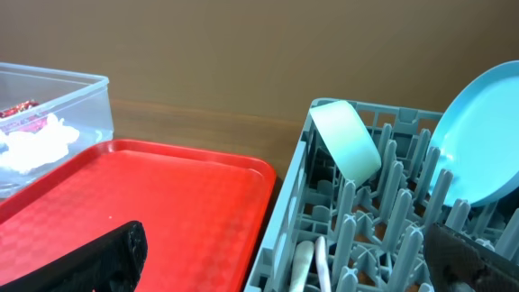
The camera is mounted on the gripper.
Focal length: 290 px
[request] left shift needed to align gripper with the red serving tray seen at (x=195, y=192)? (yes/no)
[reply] Yes
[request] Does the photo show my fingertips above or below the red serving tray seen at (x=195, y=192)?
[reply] Below
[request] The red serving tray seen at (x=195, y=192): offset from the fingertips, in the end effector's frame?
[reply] 12.4 cm left, then 17.0 cm down, then 25.0 cm forward
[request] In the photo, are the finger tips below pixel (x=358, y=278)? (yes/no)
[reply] No
